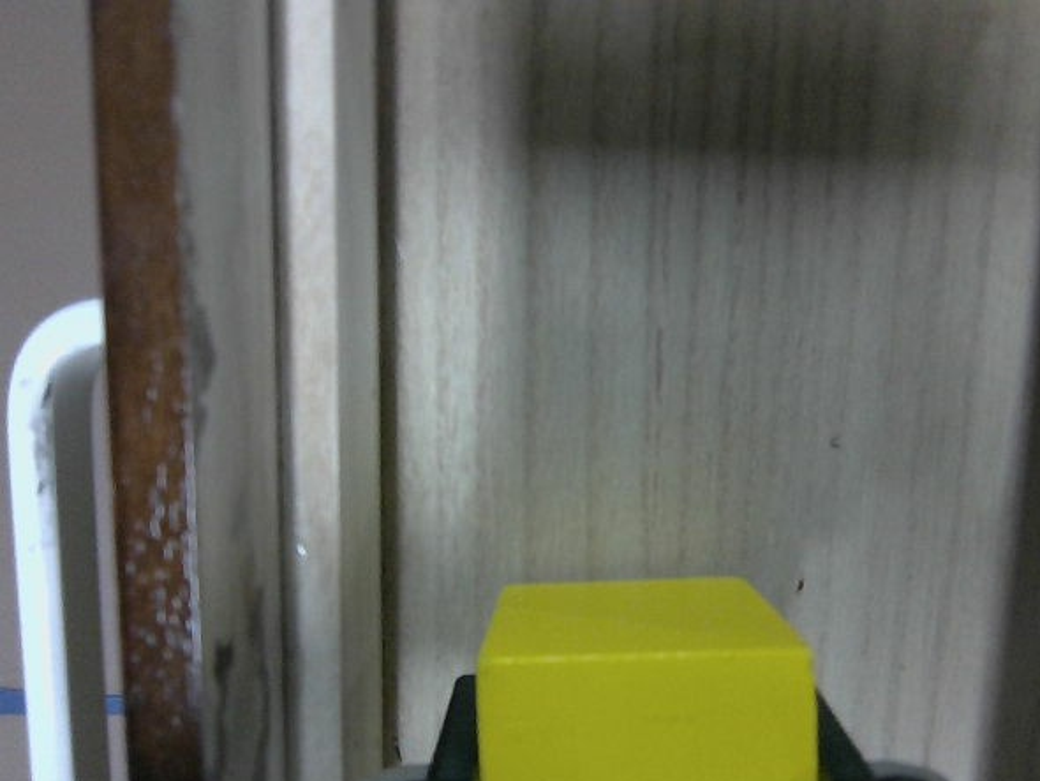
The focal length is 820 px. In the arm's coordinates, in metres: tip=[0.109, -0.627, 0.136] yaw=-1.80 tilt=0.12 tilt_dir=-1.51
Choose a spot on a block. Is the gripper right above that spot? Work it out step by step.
Block: pixel (647, 706)
Where the gripper would land: (632, 719)
Gap right in the picture ≈ -0.004 m
Gap up in the picture ≈ 0.019 m
Picture right, in the arm's axes = (cos(yaw), sin(yaw)) = (cos(-1.80), sin(-1.80)) = (-0.227, -0.974)
Picture up, in the arm's axes = (-sin(yaw), cos(yaw)) = (0.974, -0.227)
Move = gap right · picture right + gap up · picture up = -0.004 · (-0.227, -0.974) + 0.019 · (0.974, -0.227) = (0.019, 0.000) m
Target = tip + move = (0.109, -0.627) + (0.019, 0.000) = (0.128, -0.627) m
Length of the move = √(0.019² + 0.000²) = 0.019 m
Lined up (within 0.02 m)? 0.019 < 0.02, so yes
